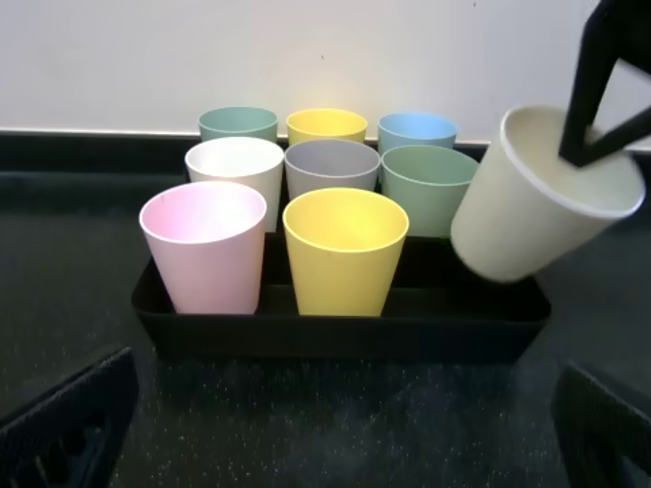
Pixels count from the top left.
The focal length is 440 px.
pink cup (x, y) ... (204,244)
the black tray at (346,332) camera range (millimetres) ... 264
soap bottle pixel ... Not visible
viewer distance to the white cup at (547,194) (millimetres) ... 196
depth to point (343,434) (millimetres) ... 238
